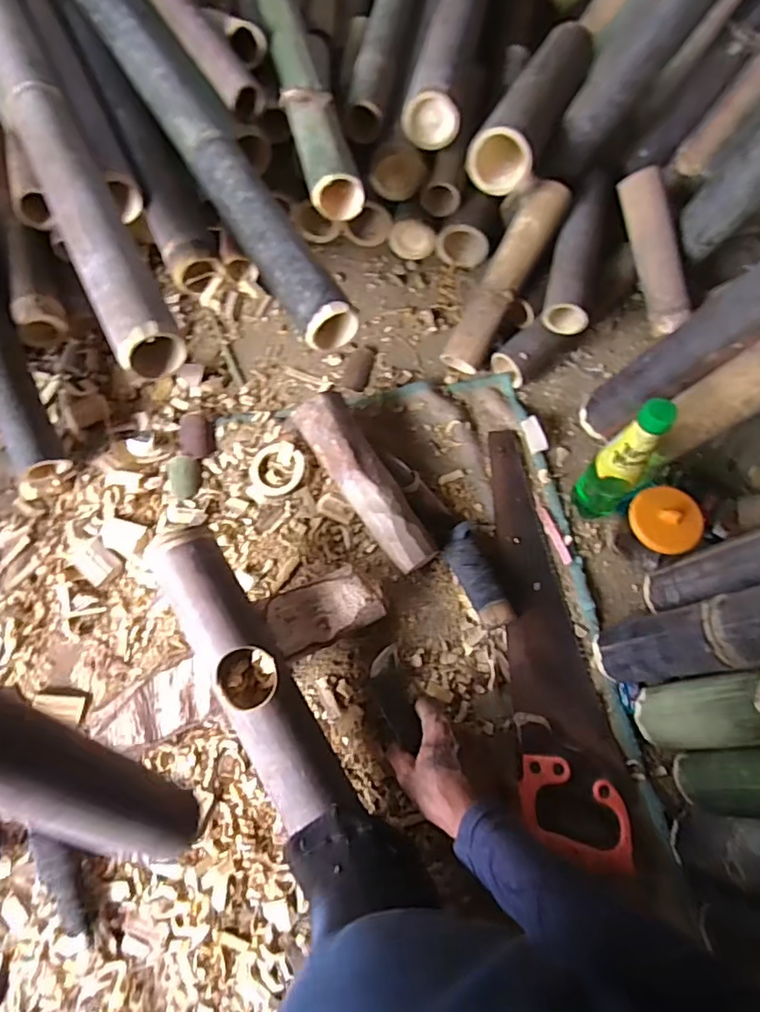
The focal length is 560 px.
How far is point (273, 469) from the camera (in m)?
0.737
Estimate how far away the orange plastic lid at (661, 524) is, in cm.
63.2
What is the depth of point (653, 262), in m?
0.745
